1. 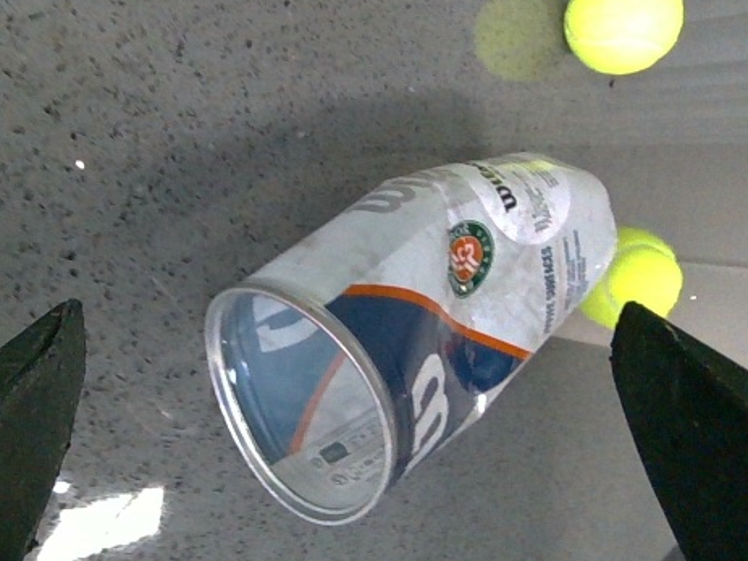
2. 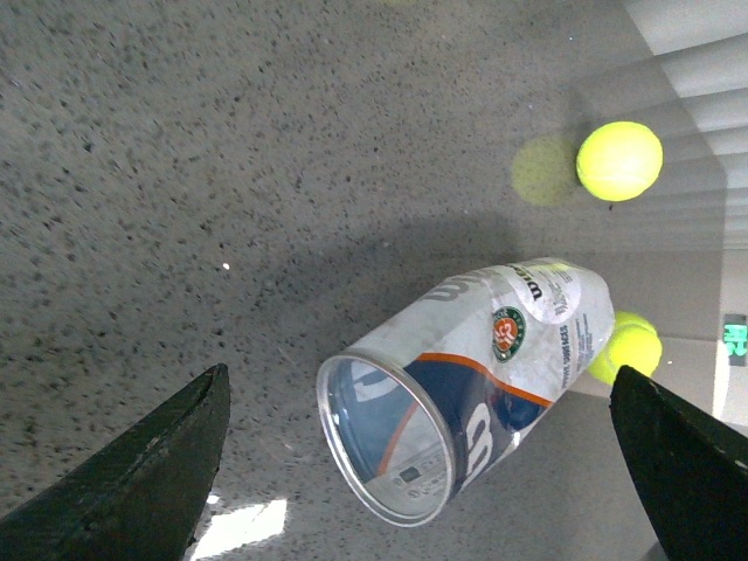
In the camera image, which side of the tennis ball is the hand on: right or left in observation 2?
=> left
